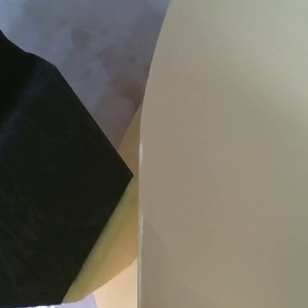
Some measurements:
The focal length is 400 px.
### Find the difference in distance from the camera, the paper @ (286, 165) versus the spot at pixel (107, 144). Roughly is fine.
30 millimetres

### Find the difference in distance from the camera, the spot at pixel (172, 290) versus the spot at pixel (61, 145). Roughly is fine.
39 millimetres

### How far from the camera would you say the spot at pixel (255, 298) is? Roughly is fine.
117 millimetres

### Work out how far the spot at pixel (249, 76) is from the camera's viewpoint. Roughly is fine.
133 millimetres

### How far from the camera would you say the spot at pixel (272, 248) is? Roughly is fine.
119 millimetres

